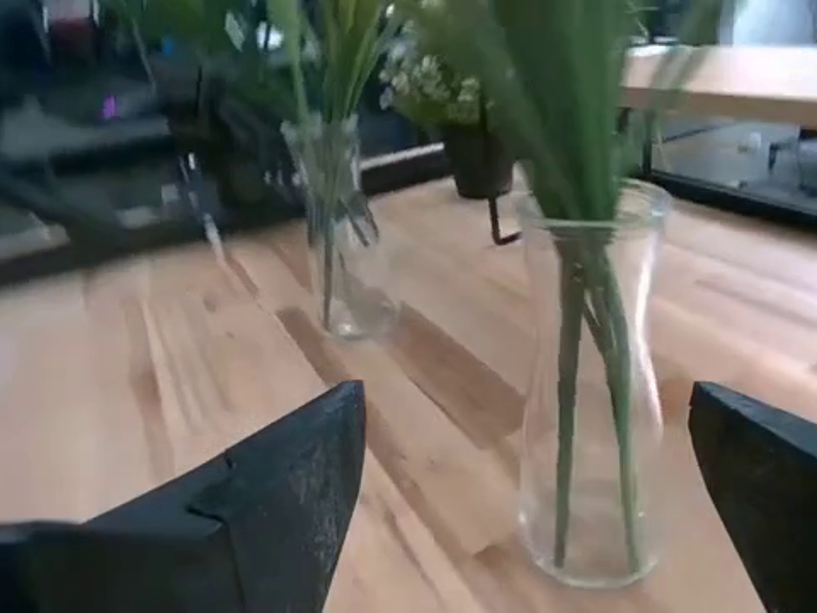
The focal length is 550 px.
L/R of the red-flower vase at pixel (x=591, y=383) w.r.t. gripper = right
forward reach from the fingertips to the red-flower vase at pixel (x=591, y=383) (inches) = 2.6
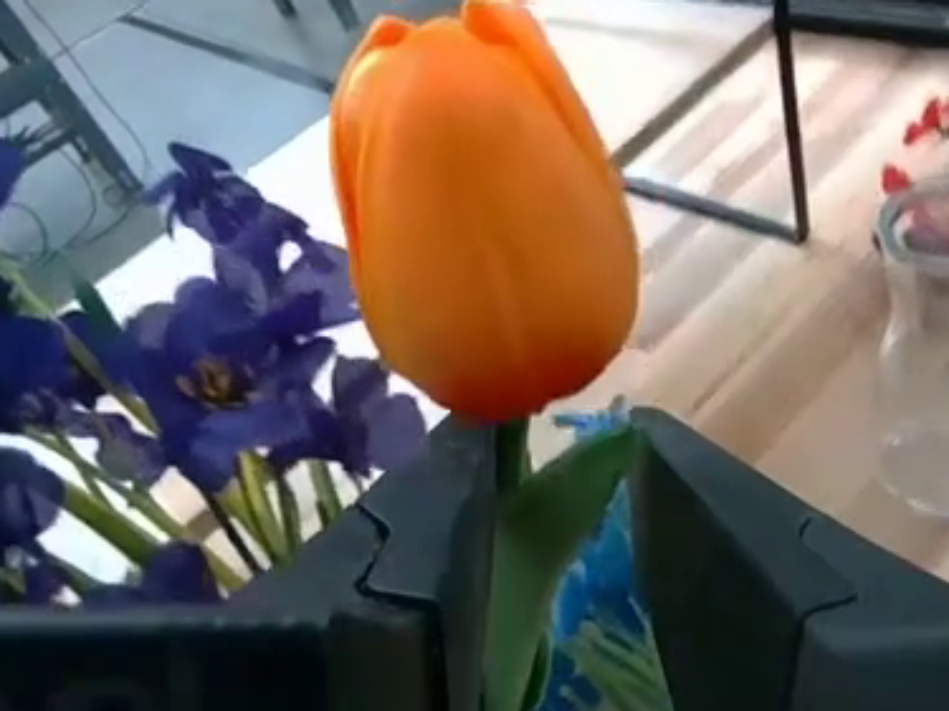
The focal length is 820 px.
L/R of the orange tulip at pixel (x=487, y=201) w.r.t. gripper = left
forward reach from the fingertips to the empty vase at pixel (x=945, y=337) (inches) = 7.0
